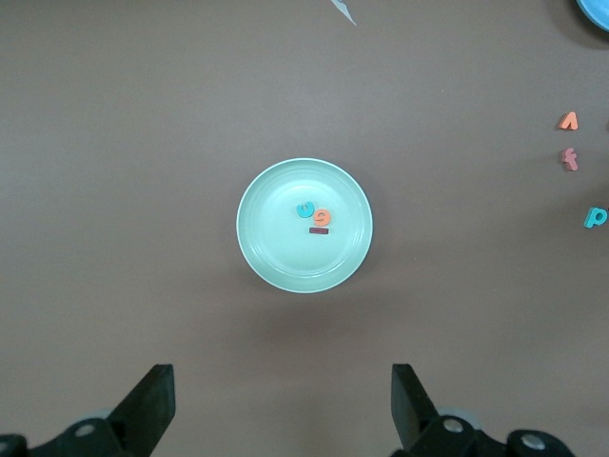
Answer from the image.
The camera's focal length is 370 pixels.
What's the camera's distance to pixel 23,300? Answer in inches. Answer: 22.9
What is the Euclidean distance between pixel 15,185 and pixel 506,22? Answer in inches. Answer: 29.9
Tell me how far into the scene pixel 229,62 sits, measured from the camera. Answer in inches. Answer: 20.7
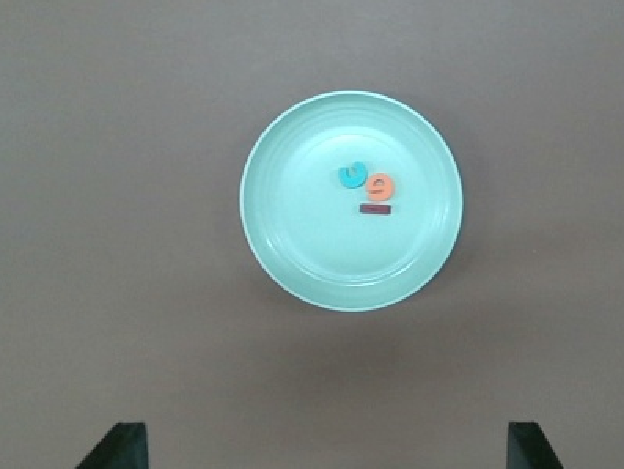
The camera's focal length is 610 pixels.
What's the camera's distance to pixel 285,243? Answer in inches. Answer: 22.3
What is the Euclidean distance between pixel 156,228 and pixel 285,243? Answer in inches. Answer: 4.9
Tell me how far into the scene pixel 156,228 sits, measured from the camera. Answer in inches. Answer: 23.2
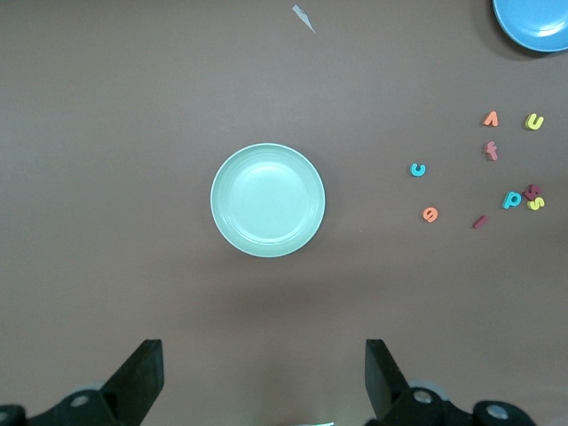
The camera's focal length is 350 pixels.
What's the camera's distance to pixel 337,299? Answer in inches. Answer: 25.4
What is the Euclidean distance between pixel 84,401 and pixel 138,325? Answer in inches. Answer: 24.1
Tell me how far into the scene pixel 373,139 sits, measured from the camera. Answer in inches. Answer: 23.7
